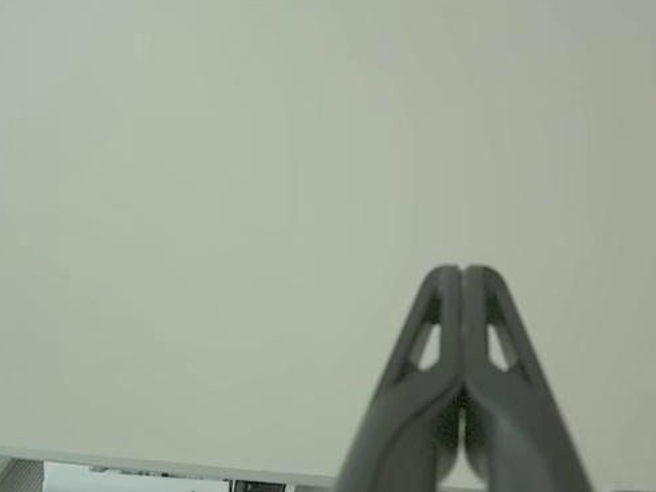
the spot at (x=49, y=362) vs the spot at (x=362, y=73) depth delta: 29 cm
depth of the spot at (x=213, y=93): 73 cm
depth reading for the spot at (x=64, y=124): 79 cm
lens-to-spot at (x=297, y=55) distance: 69 cm
